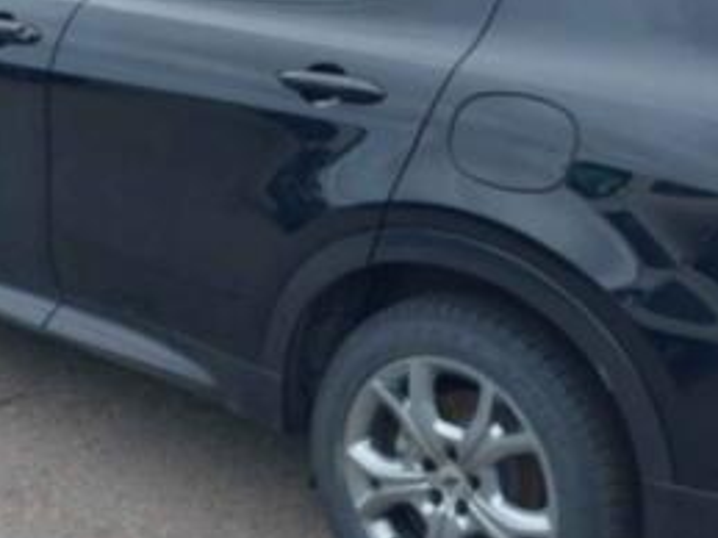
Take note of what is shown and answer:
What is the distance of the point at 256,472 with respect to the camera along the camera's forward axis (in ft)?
12.4

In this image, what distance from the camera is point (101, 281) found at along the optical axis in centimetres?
356

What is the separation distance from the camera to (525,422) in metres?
2.80

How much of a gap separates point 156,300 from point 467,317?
91 cm

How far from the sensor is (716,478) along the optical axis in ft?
8.63

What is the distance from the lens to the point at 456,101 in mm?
2814

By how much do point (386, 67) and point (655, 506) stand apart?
39.9 inches

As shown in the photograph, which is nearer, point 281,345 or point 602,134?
point 602,134

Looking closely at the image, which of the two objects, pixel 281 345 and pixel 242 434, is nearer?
pixel 281 345

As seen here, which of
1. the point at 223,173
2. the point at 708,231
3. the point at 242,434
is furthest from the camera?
the point at 242,434

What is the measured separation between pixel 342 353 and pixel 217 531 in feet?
2.17

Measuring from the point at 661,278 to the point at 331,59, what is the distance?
0.87 m

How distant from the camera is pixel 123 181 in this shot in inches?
134

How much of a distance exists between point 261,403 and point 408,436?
0.44m

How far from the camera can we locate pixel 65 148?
3505 mm

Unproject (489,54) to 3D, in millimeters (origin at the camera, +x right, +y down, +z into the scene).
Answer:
(258, -425, 2827)

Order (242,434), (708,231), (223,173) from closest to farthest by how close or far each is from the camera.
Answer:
(708,231)
(223,173)
(242,434)

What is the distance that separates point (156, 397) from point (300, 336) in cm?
106

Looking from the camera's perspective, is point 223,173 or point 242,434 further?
point 242,434

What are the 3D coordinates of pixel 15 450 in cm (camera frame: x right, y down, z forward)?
(-90, 47, 381)

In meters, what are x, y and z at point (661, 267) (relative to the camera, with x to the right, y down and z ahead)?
(0.54, 0.00, 2.57)

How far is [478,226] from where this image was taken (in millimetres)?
2761

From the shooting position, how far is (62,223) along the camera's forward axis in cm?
358
